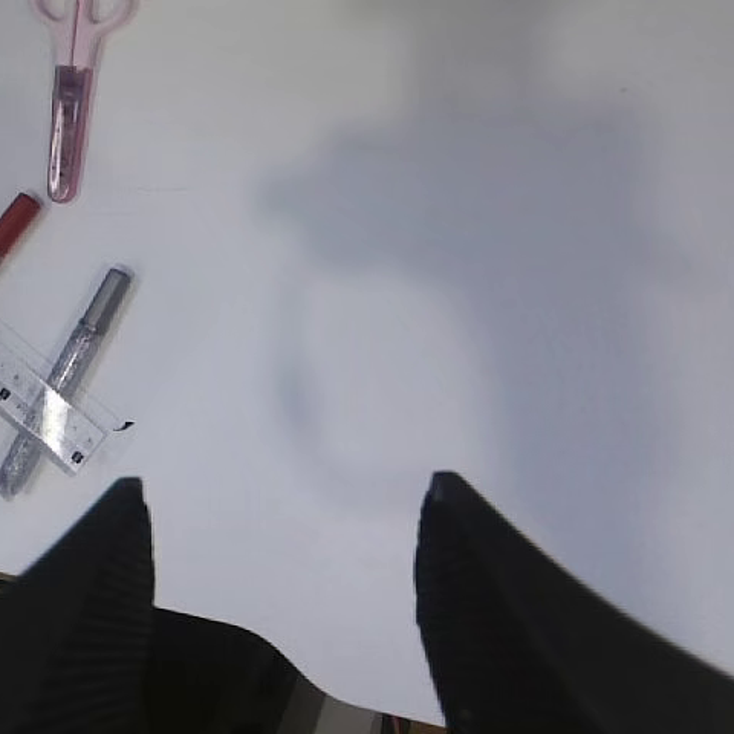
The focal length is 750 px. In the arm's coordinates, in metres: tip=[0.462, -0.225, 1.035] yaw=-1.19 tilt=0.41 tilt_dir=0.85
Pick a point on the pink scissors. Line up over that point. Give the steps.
Pink scissors: pixel (75, 31)
Where the gripper would land: (368, 357)
Offset right in the picture ~ -0.151 m
Offset up in the picture ~ 0.165 m
Picture right, in the arm's axes = (cos(yaw), sin(yaw)) = (cos(-1.19), sin(-1.19)) = (0.372, -0.928)
Picture up, in the arm's axes = (-sin(yaw), cos(yaw)) = (0.928, 0.372)
Move = offset right * picture right + offset up * picture up = -0.151 * (0.372, -0.928) + 0.165 * (0.928, 0.372) = (0.097, 0.202) m
Goal = tip + move = (0.462, -0.225) + (0.097, 0.202) = (0.559, -0.023) m
Length of the move = sqrt(0.097**2 + 0.202**2) = 0.224 m
Lined up before the move (within 0.02 m)? 0.224 >= 0.02, so no
